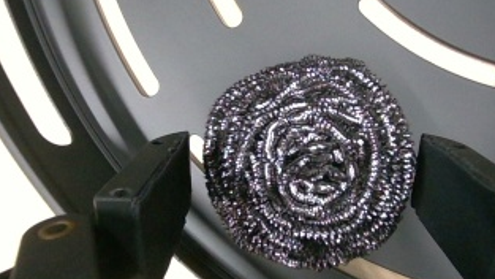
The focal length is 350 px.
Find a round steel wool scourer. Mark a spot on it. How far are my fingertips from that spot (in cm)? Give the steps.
Where the fingertips would meet: at (295, 148), depth ≈ 11.2 cm
Round steel wool scourer: at (309, 156), depth ≈ 7.8 cm
Ahead = object depth − fingertip depth = 7.8 − 11.2 = -3.4 cm
Right of the fingertips ≈ 0.0 cm
Down from the fingertips ≈ 0.0 cm
Straight-line distance = √(ahead² + right² + down²) = √((-3.4)² + 0.0² + 0.0²) = 3.4 cm
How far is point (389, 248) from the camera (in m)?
0.125
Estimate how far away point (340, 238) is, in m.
0.080
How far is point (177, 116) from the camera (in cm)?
13.1
